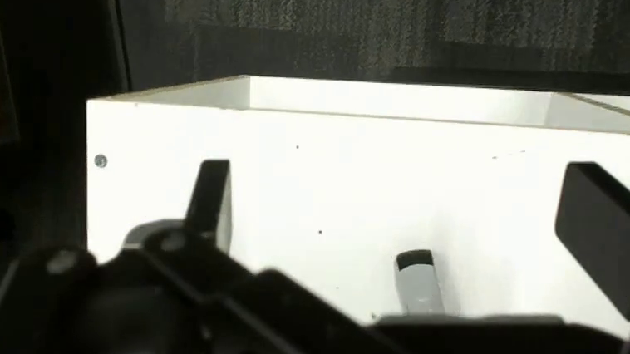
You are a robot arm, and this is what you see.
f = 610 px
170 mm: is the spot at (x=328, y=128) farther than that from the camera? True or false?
true
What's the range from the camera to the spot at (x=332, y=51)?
roughly 1071 mm
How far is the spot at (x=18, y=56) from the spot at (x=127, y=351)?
roughly 818 mm
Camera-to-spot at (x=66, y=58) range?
roughly 947 mm
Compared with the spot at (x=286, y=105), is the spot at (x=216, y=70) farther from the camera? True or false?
true
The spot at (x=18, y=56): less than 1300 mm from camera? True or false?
true
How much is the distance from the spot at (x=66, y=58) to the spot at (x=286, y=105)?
roughly 520 mm
